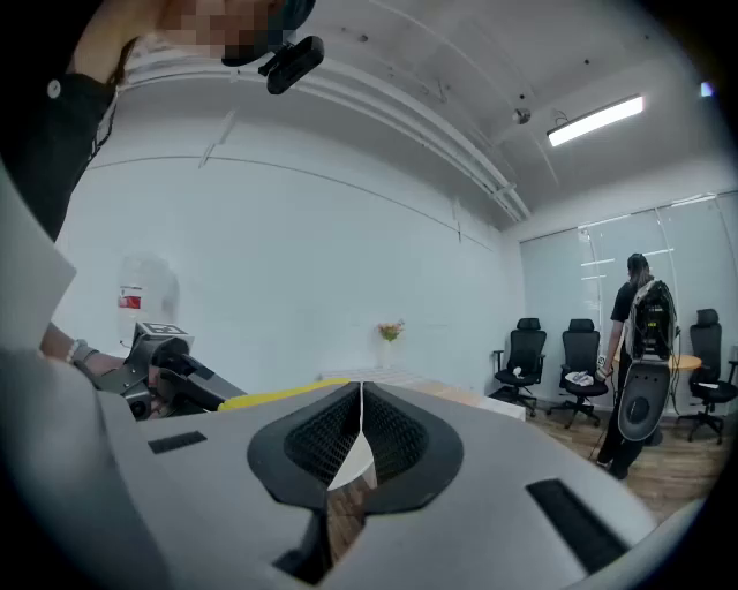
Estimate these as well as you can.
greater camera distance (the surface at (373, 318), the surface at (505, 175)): The surface at (505, 175).
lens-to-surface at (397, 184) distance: 4.9 feet.
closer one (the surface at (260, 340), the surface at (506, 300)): The surface at (260, 340).
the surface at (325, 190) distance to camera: 3.9 feet.
